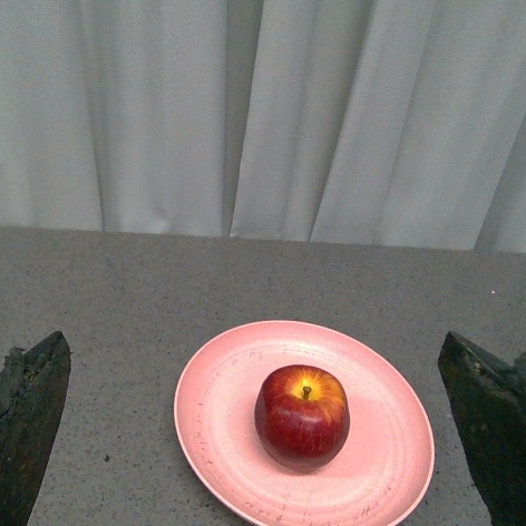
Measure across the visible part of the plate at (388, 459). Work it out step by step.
True span ≈ 22.7 cm
Opposite edges: (175, 422), (429, 422)
Span in pixels = 429 - 175 = 254 px
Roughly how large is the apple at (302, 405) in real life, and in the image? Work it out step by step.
True span ≈ 8.3 cm
Opposite edges: (302, 364), (302, 470)
Span in pixels = 470 - 364 = 106 px
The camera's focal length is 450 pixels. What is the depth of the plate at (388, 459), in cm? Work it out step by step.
Distance = focal length * true span / span in pixels = 450 * 22.7 / 254 = 40.2 cm
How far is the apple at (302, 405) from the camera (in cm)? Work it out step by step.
Distance = focal length * true span / span in pixels = 450 * 8.3 / 106 = 35.2 cm
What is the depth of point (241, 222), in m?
0.694
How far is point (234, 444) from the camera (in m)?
0.391
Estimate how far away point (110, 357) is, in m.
0.480
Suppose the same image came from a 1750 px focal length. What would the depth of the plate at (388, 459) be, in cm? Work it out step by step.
Distance = focal length * true span / span in pixels = 1750 * 22.7 / 254 = 156.4 cm
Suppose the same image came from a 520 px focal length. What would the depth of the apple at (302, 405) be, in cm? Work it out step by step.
Distance = focal length * true span / span in pixels = 520 * 8.3 / 106 = 40.7 cm
